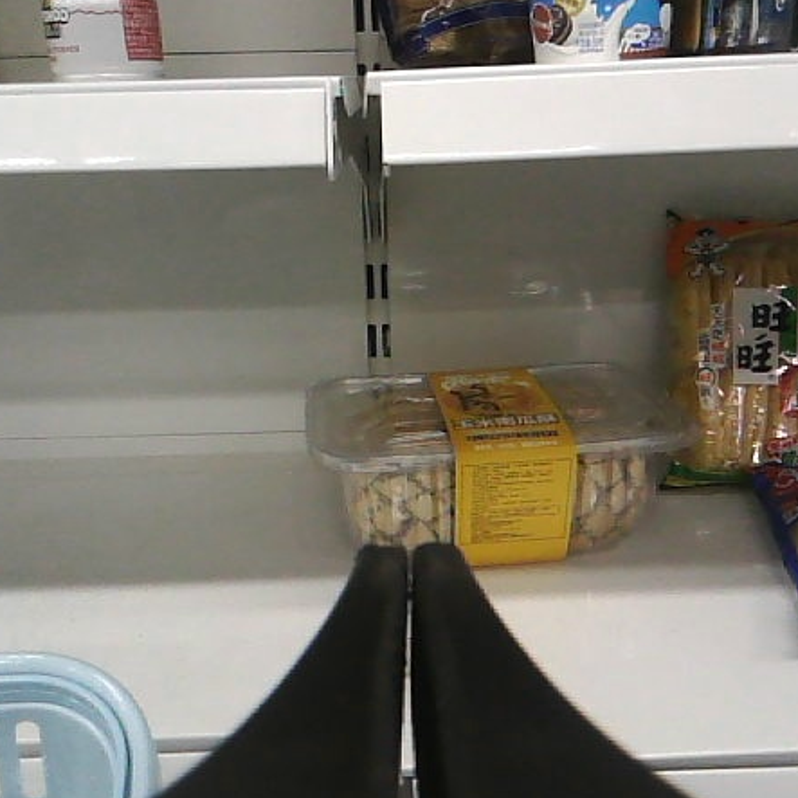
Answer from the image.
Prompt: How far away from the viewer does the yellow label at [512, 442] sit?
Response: 520 millimeters

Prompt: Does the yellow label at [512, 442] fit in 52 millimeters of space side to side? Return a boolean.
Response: False

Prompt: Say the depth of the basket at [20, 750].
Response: 322 millimeters

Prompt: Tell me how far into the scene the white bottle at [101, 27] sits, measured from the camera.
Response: 398 millimeters

